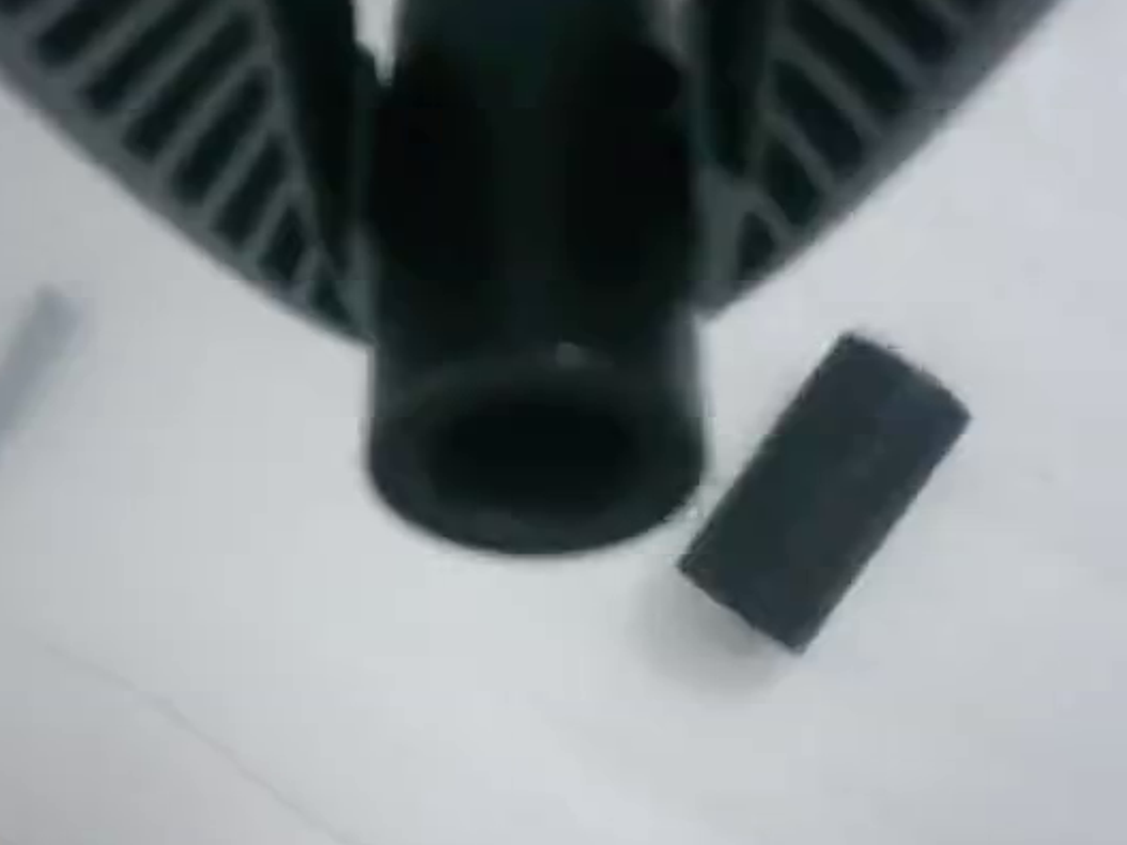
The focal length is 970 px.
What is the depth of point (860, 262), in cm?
26.0
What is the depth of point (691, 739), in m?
0.265
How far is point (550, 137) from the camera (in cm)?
8.2
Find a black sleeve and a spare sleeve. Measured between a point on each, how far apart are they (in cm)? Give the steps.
Black sleeve: pixel (533, 232), depth ~ 8.1 cm
Spare sleeve: pixel (824, 493), depth ~ 22.3 cm
Offset in the image plane ~ 8.5 cm
Depth offset = 22.3 - 8.1 = 14.2 cm
Distance = sqrt(offset in the image plane**2 + depth offset**2) = sqrt(8.5**2 + 14.2**2) = 16.5 cm
